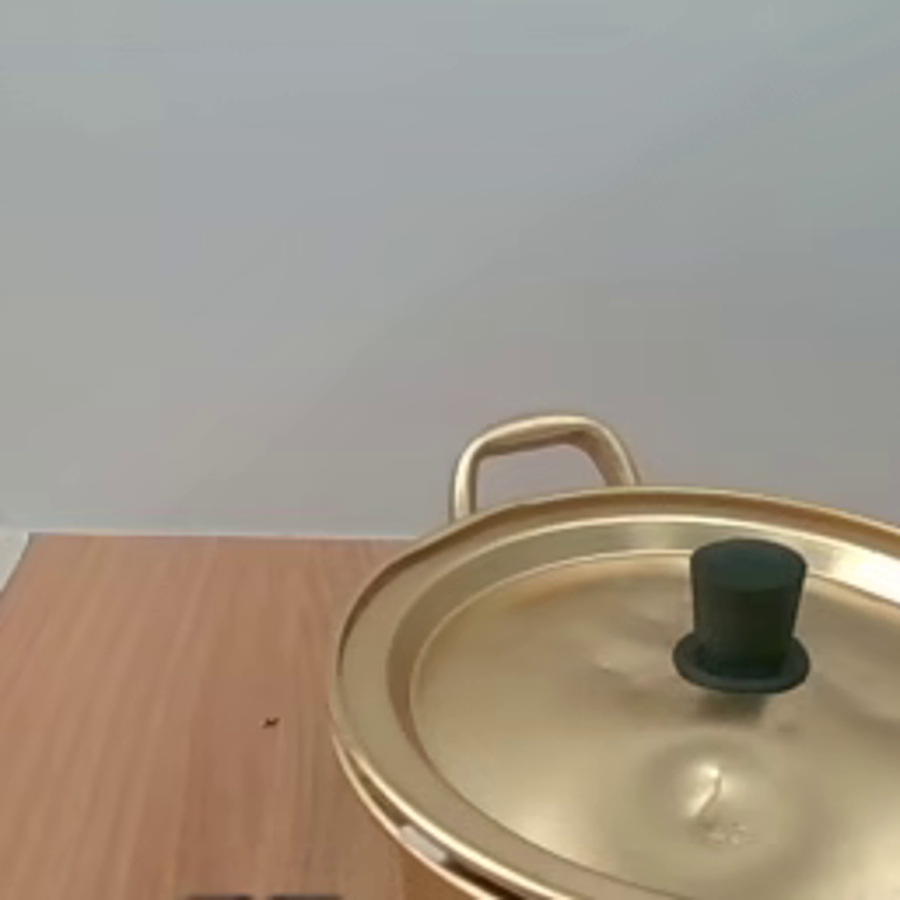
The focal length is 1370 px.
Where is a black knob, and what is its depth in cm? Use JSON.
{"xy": [744, 614], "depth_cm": 27.1}
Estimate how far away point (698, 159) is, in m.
0.43
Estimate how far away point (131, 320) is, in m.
0.46
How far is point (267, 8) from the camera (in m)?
0.41
